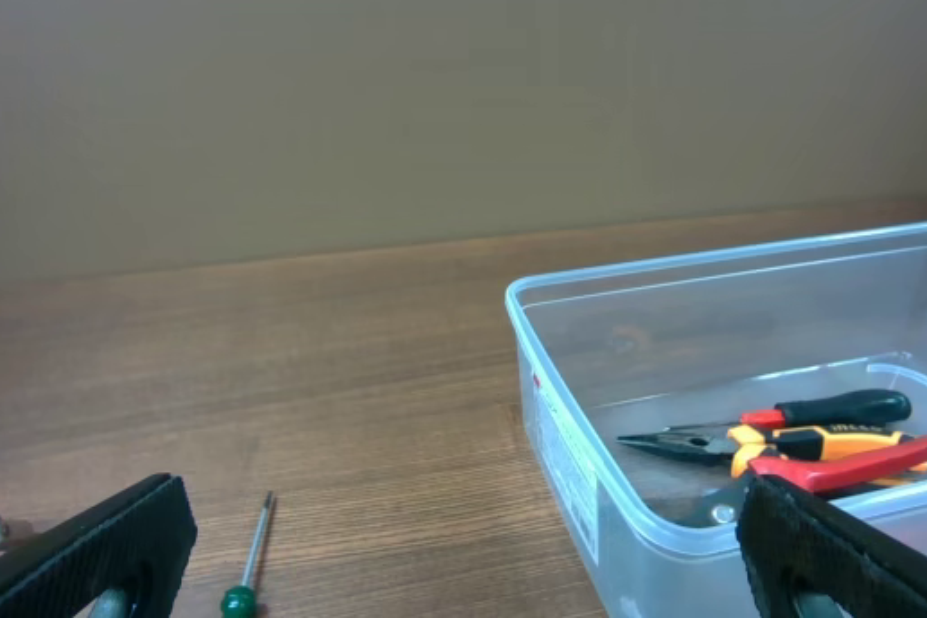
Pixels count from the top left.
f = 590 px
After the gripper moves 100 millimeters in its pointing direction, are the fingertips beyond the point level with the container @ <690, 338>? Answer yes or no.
no
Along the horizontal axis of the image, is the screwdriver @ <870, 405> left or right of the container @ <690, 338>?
right
